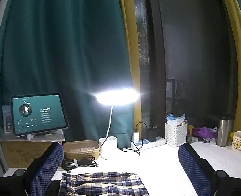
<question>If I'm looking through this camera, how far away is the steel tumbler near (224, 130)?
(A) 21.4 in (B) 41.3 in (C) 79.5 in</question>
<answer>A</answer>
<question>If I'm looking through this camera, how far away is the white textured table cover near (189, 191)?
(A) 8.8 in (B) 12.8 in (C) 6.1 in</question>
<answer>B</answer>
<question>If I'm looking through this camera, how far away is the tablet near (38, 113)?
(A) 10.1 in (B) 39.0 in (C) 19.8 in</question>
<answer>C</answer>
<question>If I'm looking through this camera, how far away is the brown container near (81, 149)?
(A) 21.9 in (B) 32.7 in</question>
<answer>A</answer>
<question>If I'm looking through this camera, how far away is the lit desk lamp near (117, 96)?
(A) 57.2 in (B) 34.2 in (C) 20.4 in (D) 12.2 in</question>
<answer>C</answer>
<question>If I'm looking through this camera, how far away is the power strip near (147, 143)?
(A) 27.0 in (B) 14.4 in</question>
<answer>A</answer>
